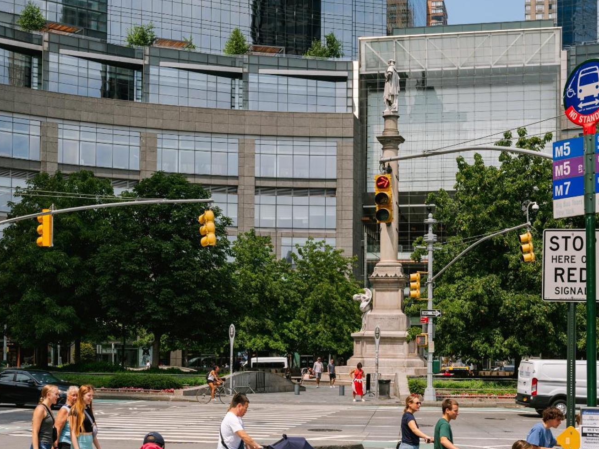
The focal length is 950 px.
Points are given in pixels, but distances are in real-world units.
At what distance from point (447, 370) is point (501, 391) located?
33.0 m

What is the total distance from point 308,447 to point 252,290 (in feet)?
183

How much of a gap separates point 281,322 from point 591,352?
210 ft

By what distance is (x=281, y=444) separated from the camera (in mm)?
13345

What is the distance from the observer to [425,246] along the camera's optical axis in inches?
2123

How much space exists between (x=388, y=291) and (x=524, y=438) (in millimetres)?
23329

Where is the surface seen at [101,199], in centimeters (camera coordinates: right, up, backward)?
(-1199, 150, -5723)

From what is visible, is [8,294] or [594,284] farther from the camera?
[8,294]

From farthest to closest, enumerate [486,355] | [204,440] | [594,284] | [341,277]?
[341,277] → [486,355] → [204,440] → [594,284]

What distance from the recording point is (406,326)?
50481mm

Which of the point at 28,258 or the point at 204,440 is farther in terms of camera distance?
the point at 28,258

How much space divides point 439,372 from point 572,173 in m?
55.6

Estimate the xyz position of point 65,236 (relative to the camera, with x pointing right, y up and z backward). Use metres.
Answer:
(-13.55, -0.69, -54.61)

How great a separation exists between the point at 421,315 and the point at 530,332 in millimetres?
6932

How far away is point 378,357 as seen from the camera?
44338 mm

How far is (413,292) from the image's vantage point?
131ft

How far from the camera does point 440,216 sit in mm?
53707

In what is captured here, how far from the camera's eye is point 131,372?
2031 inches

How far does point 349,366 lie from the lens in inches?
2211

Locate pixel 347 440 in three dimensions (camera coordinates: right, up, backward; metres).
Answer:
(1.25, -5.61, -24.58)

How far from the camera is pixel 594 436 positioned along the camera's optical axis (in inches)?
323

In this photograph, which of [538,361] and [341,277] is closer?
[538,361]

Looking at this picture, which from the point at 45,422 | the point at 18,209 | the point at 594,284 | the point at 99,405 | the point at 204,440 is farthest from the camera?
the point at 18,209
